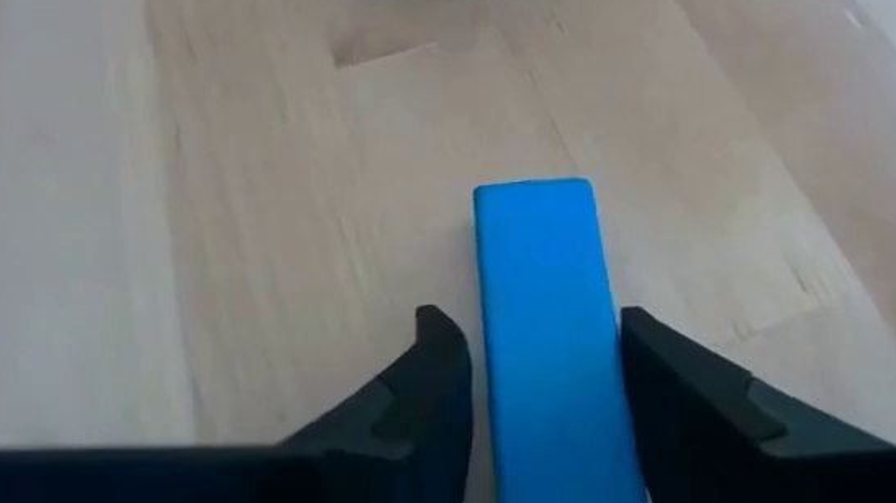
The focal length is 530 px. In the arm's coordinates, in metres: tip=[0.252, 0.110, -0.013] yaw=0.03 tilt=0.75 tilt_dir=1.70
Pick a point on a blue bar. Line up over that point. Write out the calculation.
Blue bar: pixel (552, 344)
Going straight down, the gripper lands at: (555, 333)
Gap right in the picture ~ 0.000 m
Gap up in the picture ~ -0.005 m
Picture right, in the arm's axes = (cos(yaw), sin(yaw)) = (cos(0.03), sin(0.03)) = (1.000, 0.030)
Picture up, in the arm's axes = (-sin(yaw), cos(yaw)) = (-0.030, 1.000)
Move = gap right * picture right + gap up * picture up = 0.000 * (1.000, 0.030) + (-0.005) * (-0.030, 1.000) = (0.000, -0.005) m
Target = tip + move = (0.252, 0.110) + (0.000, -0.005) = (0.252, 0.105) m
Distance to move = sqrt(0.000**2 + (-0.005)**2) = 0.005 m
Lined up before moving (within 0.02 m)? 0.005 < 0.02, so yes
